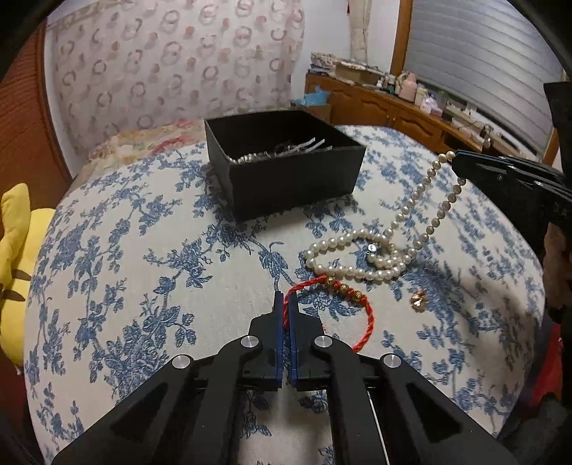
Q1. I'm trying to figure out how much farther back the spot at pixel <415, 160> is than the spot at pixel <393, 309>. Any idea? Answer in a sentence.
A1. That's about 18.1 cm.

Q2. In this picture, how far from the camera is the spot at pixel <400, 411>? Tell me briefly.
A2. 4.4 cm from the camera.

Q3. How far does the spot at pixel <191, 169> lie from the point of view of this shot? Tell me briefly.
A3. 24.2 cm.

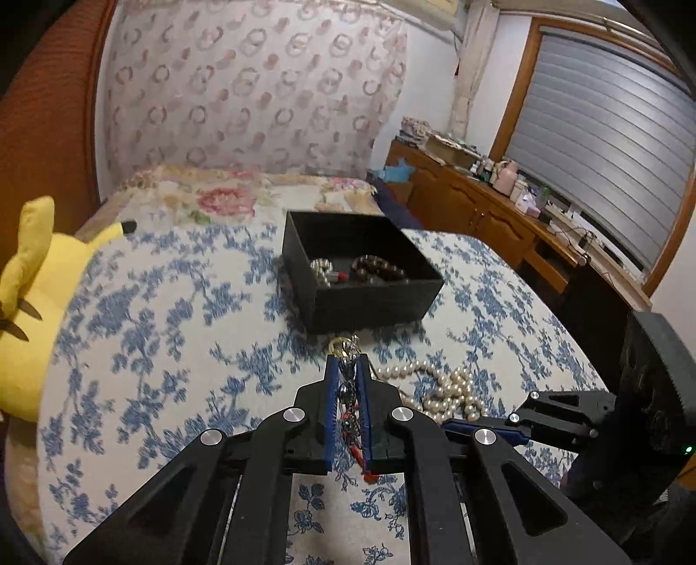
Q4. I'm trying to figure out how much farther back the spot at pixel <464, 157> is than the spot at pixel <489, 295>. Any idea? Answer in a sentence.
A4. That's about 120.3 cm.

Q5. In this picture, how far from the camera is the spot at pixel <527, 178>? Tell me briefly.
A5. 146.9 cm from the camera.

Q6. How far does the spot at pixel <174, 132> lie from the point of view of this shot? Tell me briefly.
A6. 135.4 cm.

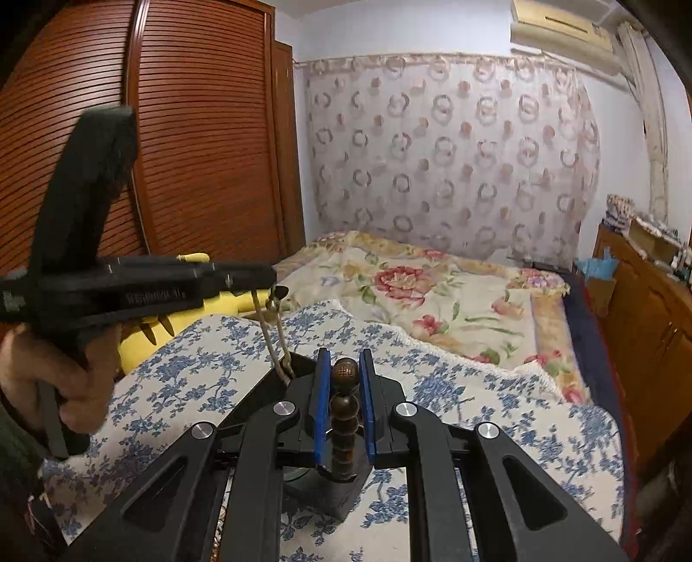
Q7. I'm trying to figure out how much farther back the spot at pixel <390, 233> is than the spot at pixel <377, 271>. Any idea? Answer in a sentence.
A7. That's about 92.3 cm.

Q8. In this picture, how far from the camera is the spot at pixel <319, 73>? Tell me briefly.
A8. 164.7 cm from the camera.

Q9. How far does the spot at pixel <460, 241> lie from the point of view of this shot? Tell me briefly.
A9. 188.3 cm.

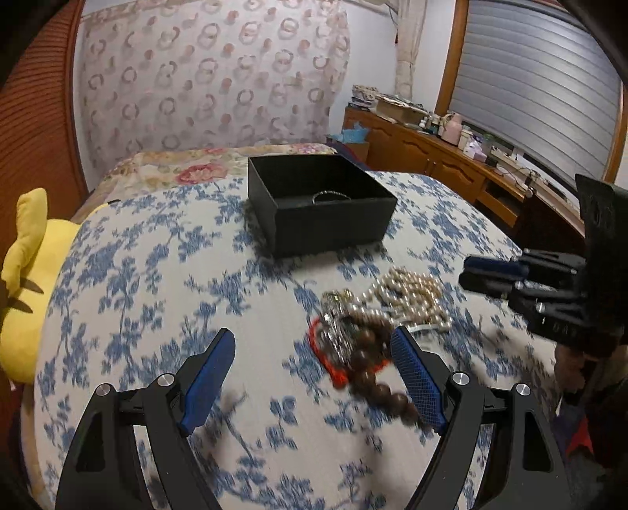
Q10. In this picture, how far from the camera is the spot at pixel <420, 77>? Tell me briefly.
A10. 150.0 cm from the camera.

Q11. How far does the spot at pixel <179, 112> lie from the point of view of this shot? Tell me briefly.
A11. 140.7 cm.

